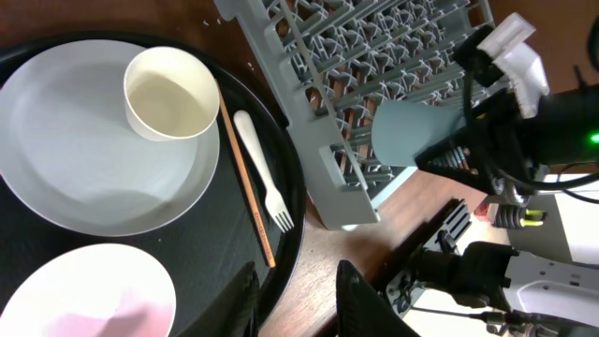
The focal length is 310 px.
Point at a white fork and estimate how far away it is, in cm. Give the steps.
Pixel: (275, 204)
Endpoints: (237, 111), (286, 231)
Span in the image = sqrt((286 - 237)**2 + (231 - 111)**2) = 130 px
Actual span ~ 16.2 cm
Depth = focal length * actual span / span in the image = 310 * 16.2 / 130 = 38.6 cm
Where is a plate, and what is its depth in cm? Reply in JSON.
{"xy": [110, 183], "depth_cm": 29.5}
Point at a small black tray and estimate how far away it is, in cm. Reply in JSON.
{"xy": [202, 246], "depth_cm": 34.1}
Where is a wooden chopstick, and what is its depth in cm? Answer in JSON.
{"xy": [267, 251], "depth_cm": 38.0}
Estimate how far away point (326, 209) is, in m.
0.420
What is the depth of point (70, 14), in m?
0.292
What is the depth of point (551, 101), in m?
0.232
